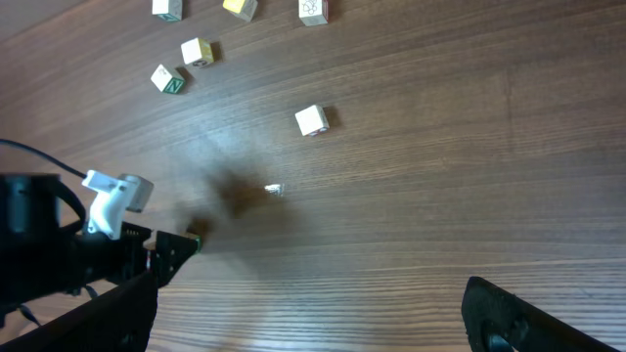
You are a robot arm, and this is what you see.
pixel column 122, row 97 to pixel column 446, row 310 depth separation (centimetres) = 14.6
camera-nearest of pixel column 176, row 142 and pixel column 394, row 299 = pixel column 394, row 299
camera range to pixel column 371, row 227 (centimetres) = 41.7
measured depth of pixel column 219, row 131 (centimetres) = 48.2
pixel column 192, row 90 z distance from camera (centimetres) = 49.3
